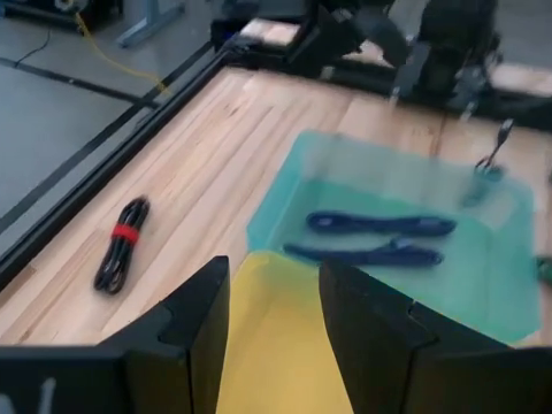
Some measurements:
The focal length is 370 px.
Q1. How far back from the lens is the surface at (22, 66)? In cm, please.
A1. 236.7 cm

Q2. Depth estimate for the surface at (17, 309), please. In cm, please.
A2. 36.9 cm

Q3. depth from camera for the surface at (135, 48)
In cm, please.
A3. 254.2 cm

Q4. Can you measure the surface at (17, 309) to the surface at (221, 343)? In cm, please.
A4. 39.0 cm

